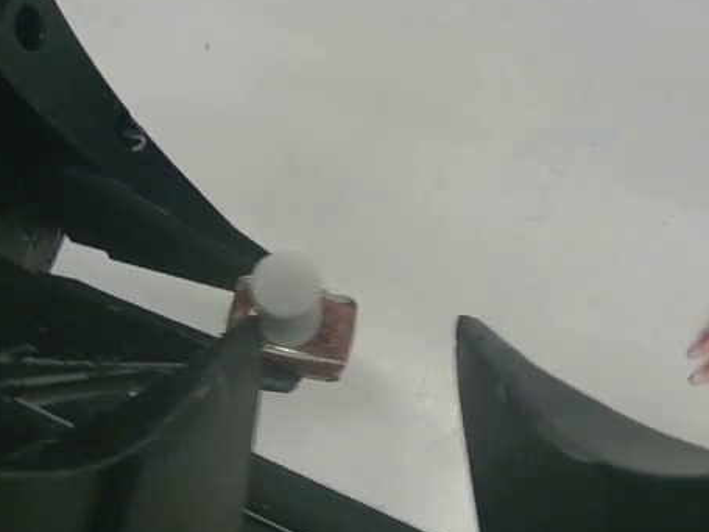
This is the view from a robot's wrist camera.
### Length of the straight line joining point (203, 270) and point (599, 214)? Answer in m.
Just about 0.340 m.

### Tell me: point (203, 270) or point (279, 10), which is nearer the camera?
Point (203, 270), I think.

### Tell me whether point (42, 172) is closer to the camera than point (162, 398).
No.

### Which sits in front relative to the camera, point (493, 86) or point (254, 512)?
Point (254, 512), by the look of it.

### how far away is point (599, 214) from the camera in this shot
Answer in m.
Depth: 0.434 m.

### what is distance between point (42, 172) and point (254, 512)
Answer in m.
approx 0.319 m

### distance point (493, 86) and point (162, 398)
Answer in m.
Estimated: 0.428 m.

